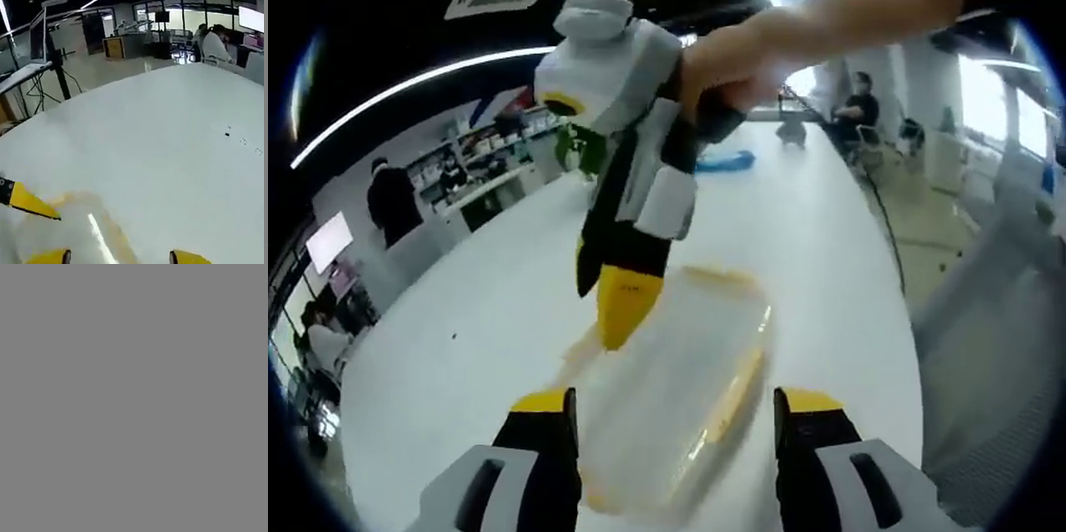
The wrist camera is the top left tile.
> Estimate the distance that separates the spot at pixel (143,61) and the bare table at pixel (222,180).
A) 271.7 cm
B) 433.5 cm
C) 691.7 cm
B
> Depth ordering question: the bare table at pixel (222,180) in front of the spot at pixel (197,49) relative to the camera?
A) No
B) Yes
B
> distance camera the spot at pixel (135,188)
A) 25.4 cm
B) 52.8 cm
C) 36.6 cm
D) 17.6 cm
A
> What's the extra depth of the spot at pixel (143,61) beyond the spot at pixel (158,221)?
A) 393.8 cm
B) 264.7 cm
A
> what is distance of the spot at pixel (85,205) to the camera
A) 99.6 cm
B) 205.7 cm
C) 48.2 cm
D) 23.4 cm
D
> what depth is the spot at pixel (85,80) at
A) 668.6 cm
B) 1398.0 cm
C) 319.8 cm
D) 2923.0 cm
C
